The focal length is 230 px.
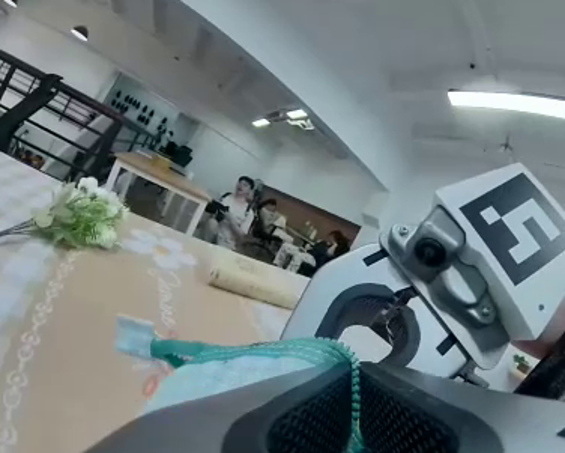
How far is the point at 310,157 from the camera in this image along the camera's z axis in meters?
5.365

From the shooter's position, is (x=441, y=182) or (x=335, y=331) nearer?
(x=335, y=331)

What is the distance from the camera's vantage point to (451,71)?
2005 mm

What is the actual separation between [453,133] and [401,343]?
3957 millimetres

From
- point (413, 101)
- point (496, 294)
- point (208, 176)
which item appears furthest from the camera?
point (208, 176)

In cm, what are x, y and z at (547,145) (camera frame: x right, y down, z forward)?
(302.5, -114.8, 148.4)

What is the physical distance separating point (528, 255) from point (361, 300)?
93mm

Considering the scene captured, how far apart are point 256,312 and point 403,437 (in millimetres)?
441

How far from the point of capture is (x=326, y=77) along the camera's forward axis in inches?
103.84

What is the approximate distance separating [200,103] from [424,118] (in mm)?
4318

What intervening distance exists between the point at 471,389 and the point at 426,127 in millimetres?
4203

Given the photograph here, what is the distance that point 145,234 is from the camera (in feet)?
1.849

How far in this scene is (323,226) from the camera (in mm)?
4273

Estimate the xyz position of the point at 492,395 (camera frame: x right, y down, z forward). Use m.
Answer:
(0.064, 0.055, 0.040)

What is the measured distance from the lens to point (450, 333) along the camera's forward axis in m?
0.090

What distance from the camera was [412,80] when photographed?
2.629m

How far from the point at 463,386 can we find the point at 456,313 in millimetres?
48

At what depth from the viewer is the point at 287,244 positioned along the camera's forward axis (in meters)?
3.735

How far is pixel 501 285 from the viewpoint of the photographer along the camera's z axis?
0.231 feet

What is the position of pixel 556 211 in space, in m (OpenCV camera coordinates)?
(0.140, -0.014, 0.064)

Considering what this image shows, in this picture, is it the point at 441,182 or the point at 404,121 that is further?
the point at 404,121

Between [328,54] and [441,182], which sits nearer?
[328,54]

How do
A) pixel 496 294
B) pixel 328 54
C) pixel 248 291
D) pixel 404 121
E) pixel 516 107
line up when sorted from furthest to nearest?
1. pixel 404 121
2. pixel 328 54
3. pixel 516 107
4. pixel 248 291
5. pixel 496 294
